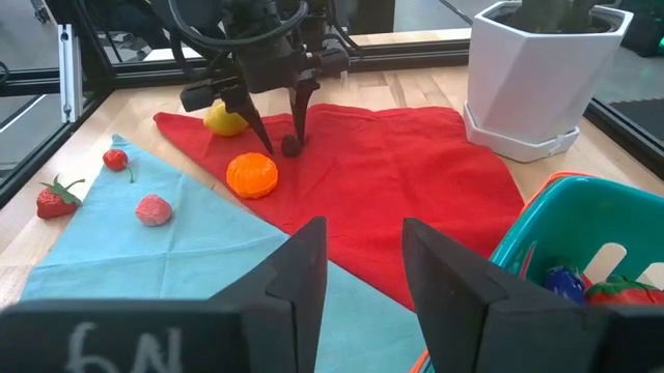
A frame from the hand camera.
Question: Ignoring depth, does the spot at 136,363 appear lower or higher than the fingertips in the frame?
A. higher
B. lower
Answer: B

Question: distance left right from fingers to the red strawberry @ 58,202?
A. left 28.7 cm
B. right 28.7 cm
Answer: A

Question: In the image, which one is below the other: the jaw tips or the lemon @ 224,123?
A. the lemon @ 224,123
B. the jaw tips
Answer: B

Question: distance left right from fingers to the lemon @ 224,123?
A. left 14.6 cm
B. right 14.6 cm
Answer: A

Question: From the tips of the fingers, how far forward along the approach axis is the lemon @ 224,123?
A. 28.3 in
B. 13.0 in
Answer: B

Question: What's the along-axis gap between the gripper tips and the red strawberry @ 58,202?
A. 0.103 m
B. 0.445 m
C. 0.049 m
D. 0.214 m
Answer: D

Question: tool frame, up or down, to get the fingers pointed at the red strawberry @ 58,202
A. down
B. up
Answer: A

